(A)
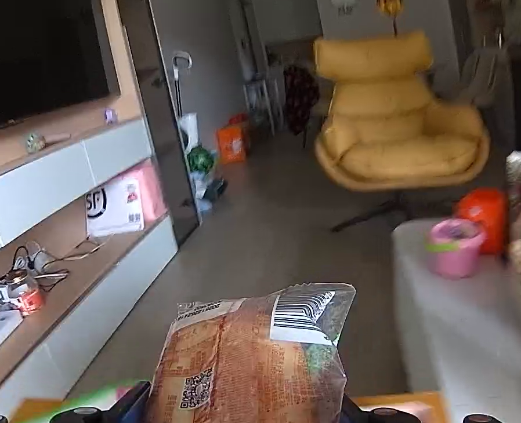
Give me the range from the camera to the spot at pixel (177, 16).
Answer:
3.51 m
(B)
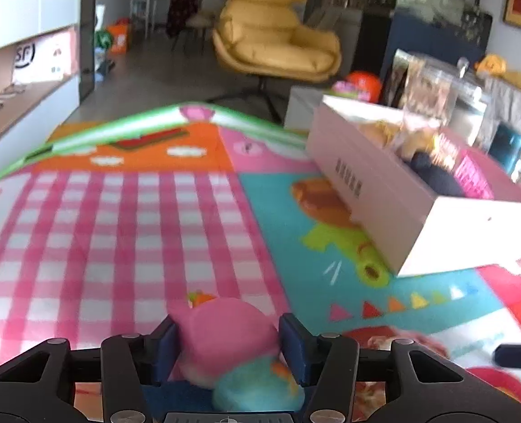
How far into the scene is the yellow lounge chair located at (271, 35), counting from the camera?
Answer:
2.03 m
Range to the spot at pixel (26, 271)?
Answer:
0.17 m
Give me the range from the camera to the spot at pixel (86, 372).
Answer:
0.08 m
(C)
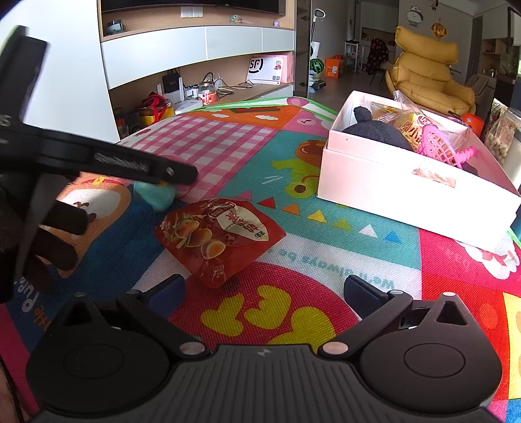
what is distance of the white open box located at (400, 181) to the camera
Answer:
0.18 m
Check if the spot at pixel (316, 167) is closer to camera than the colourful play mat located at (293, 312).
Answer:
No
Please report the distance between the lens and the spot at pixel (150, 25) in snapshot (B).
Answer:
4.43 m
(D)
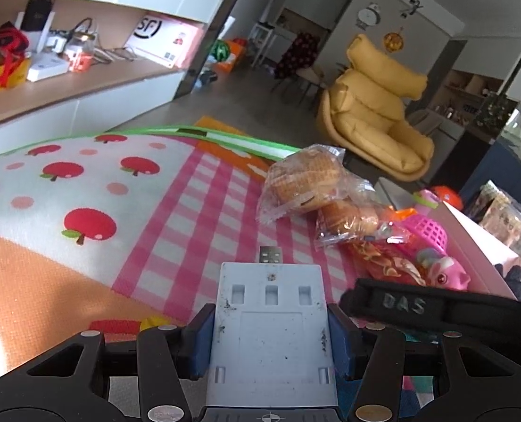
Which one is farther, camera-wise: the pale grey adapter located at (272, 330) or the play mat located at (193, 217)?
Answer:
The play mat
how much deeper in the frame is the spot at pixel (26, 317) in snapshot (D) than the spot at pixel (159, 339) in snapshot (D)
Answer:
0.03 m
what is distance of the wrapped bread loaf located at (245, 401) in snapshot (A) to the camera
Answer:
0.11 m
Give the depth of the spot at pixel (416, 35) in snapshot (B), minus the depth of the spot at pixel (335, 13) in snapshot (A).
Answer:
-3.22 m
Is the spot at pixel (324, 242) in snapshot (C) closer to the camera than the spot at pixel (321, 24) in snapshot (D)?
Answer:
Yes
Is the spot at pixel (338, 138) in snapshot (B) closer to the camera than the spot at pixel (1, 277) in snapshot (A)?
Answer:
Yes
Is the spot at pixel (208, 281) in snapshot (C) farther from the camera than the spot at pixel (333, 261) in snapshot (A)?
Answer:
No
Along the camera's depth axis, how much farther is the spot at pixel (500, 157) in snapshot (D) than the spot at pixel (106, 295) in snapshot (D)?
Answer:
1.85 m
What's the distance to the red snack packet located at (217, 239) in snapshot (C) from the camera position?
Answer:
0.16 m
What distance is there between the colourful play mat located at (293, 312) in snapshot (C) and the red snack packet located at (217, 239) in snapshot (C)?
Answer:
0.07 m
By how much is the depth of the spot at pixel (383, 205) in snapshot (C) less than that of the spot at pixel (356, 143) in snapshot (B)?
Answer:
0.09 m
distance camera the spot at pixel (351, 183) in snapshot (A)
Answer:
1.78 m
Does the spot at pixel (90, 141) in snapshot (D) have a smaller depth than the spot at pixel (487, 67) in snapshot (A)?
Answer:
Yes
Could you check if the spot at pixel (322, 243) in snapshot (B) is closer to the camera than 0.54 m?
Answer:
Yes
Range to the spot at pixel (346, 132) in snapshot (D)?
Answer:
1.85 m
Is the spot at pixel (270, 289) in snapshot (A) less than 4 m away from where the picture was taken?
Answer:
Yes
